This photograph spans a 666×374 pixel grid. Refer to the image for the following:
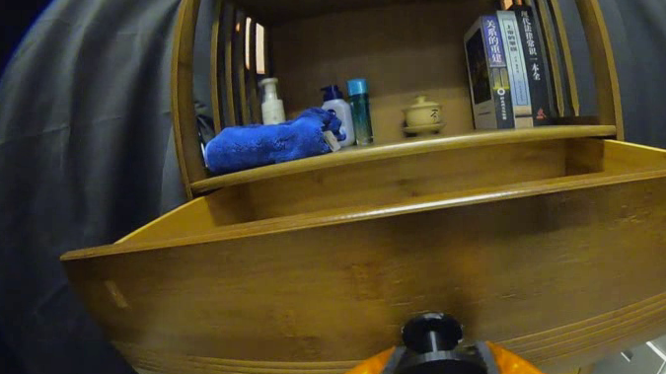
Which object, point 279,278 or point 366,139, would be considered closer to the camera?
point 279,278

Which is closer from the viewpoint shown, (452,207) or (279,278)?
(452,207)

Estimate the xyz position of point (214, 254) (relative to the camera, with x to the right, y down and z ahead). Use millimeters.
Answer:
(-61, 35, 150)

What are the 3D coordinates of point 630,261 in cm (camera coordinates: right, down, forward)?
(14.8, 4.2, 10.8)

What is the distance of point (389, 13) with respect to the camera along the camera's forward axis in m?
0.645

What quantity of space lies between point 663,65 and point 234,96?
140.2 cm

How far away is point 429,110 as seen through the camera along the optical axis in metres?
0.584

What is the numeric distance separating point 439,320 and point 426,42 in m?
0.694

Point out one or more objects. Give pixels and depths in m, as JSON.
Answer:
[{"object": "wooden drawer", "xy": [352, 266], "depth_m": 0.136}, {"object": "blue towel", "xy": [268, 142], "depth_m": 0.405}]

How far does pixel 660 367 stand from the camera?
241mm

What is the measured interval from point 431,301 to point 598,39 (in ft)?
1.380

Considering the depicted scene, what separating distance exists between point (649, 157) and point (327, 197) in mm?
413

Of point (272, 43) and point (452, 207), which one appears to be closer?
point (452, 207)

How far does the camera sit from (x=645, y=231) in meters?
0.103

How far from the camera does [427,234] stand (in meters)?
0.127

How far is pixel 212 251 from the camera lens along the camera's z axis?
150 millimetres

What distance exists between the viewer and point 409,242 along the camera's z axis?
129mm

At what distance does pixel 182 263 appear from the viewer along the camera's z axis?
15.7cm
